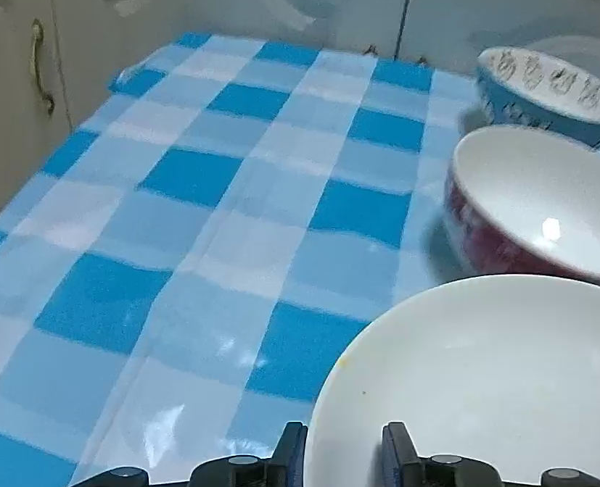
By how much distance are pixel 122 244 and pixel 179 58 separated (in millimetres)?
237

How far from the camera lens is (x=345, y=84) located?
420 millimetres

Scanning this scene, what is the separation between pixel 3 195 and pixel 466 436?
75.4 cm

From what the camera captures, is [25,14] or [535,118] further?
[25,14]

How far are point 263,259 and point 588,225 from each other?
0.596 ft

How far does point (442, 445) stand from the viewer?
14.6 centimetres

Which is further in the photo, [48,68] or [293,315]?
[48,68]

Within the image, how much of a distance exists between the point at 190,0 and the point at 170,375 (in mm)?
404

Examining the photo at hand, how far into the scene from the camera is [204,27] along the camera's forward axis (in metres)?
0.494

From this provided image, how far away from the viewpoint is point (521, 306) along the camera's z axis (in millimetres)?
167

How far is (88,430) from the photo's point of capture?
0.603 ft

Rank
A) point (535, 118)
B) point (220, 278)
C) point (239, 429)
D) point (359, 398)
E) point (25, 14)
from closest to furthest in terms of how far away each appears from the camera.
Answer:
point (359, 398), point (239, 429), point (220, 278), point (535, 118), point (25, 14)

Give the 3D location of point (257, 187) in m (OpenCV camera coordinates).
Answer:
(-0.025, -0.033, 0.306)

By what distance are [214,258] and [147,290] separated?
3.8cm

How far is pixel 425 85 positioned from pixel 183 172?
23.3cm

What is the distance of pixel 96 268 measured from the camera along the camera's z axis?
0.816 ft

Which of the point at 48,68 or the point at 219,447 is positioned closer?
the point at 219,447

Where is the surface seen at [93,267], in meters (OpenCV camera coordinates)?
(-0.102, 0.010, 0.248)

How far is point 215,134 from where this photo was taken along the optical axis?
347 millimetres

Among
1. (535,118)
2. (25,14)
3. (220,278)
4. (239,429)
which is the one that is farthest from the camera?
(25,14)

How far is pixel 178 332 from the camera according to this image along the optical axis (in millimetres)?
223

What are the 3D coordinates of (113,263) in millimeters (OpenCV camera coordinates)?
(-92, 8, 251)

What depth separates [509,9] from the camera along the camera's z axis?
0.417m
